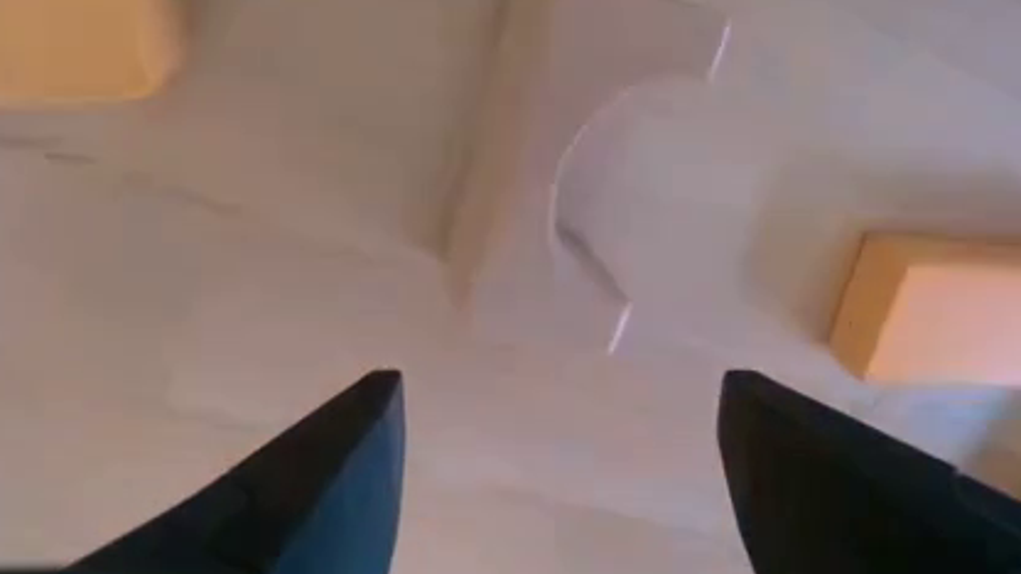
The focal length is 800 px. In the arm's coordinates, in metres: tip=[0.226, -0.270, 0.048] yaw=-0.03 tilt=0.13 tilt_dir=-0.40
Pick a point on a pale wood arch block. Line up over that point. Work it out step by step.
Pale wood arch block: pixel (536, 150)
Where the gripper would land: (497, 279)
Gap right in the image ≈ 0.006 m
Gap up in the image ≈ 0.026 m
Image right, in the arm's axes = (cos(yaw), sin(yaw)) = (cos(-0.03), sin(-0.03)) = (1.000, -0.030)
Image up, in the arm's axes = (-sin(yaw), cos(yaw)) = (0.030, 1.000)
Move = gap right × image right + gap up × image up = 0.006 × (1.000, -0.030) + 0.026 × (0.030, 1.000) = (0.007, 0.026) m
New position = tip + move = (0.226, -0.270) + (0.007, 0.026) = (0.233, -0.244) m
Length of the move = √(0.007² + 0.026²) = 0.027 m
Already lined up (within 0.02 m)? 0.027 ≥ 0.02, so no
